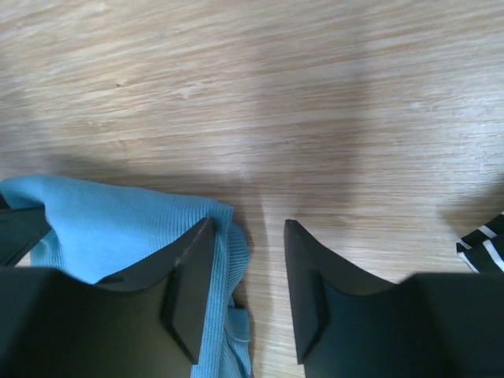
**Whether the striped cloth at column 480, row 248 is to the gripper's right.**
Yes

